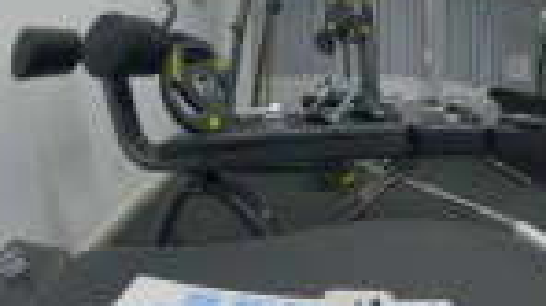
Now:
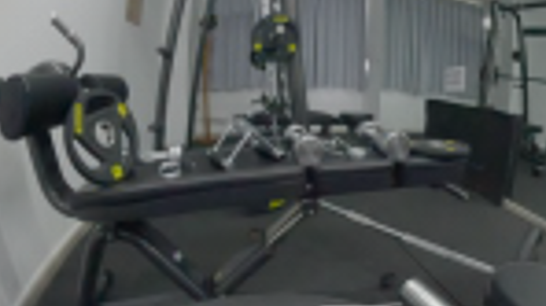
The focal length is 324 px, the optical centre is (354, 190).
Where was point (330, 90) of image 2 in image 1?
[392, 78]
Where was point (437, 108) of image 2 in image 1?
[501, 96]
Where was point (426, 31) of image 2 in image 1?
[485, 23]
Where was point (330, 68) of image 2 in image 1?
[392, 56]
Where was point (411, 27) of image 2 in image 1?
[470, 18]
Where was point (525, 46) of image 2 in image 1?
out of view
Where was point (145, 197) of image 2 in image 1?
[249, 144]
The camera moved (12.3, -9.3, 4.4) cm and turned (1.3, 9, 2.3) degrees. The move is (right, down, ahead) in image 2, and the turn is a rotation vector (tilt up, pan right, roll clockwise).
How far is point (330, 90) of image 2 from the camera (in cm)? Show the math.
Same point in image 1: (392, 78)
Lens distortion: small
Corrected for the turn = (392, 78) rotated by (-1.3, -9, -2.3) degrees = (337, 86)
Parallax in x = 337 - 330 = 7 px, too small to triangulate
Depth by eye ≈ 443.7 cm
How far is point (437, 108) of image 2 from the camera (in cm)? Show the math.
Same point in image 1: (501, 96)
Lens distortion: too large to triangulate
Depth by eye ≈ 293.9 cm
